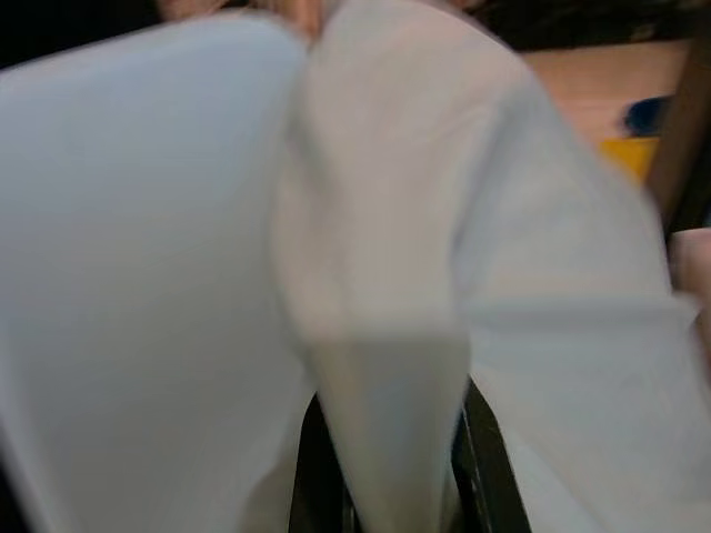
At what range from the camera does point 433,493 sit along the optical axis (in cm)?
6.6

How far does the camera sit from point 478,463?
0.068 metres

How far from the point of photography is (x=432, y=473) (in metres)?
0.067

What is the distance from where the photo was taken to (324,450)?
0.069 metres

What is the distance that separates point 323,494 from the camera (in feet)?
0.216

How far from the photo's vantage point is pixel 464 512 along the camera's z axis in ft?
0.210

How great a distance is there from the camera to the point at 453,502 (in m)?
0.065

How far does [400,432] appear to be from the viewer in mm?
64

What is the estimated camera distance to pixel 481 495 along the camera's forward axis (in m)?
0.064
